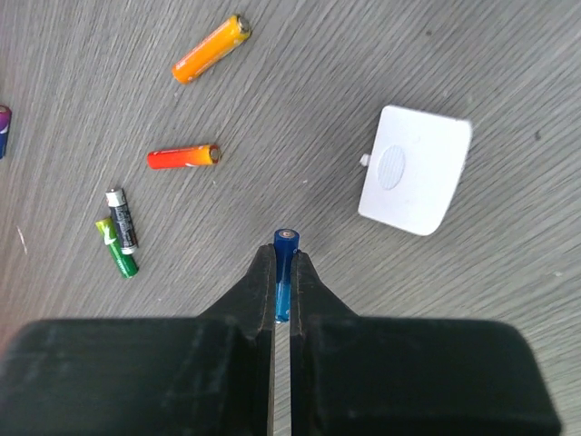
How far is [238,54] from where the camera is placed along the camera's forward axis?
0.529 feet

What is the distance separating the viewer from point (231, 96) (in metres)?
0.170

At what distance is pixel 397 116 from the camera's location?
140 millimetres

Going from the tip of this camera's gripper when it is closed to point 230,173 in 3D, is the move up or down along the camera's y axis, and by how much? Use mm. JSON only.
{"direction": "up", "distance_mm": 41}

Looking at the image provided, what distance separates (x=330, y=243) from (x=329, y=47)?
88 millimetres

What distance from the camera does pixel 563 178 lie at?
127mm

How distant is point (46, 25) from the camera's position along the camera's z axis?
7.94 inches

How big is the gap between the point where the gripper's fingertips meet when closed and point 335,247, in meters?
0.036

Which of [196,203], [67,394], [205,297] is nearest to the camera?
[67,394]

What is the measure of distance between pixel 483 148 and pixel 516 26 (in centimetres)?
4.1

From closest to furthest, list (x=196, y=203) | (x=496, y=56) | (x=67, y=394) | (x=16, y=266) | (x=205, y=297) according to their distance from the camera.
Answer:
1. (x=67, y=394)
2. (x=496, y=56)
3. (x=196, y=203)
4. (x=205, y=297)
5. (x=16, y=266)

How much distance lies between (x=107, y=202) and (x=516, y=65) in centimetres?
23.2

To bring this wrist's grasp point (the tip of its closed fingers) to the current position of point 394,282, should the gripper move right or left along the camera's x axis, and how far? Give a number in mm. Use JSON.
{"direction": "right", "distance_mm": 52}

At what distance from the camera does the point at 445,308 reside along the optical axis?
0.535 feet

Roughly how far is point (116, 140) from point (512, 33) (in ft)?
0.662

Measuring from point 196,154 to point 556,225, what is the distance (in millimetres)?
159

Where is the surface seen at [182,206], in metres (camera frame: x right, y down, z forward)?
(-0.064, -0.006, 0.207)

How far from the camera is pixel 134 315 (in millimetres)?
266

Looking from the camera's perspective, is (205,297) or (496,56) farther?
(205,297)

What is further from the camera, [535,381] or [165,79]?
[165,79]

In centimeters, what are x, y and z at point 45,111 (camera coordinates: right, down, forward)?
(-15.9, -6.8, 22.7)

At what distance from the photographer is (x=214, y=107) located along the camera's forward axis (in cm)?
17.6

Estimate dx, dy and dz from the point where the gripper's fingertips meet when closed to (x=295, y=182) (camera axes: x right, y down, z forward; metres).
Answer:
(0.005, -0.035, 0.023)

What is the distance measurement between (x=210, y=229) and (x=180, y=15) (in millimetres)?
109

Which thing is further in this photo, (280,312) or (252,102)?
(252,102)

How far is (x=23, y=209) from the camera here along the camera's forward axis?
0.909ft

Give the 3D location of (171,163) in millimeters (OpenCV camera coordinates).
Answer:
(-64, -29, 188)
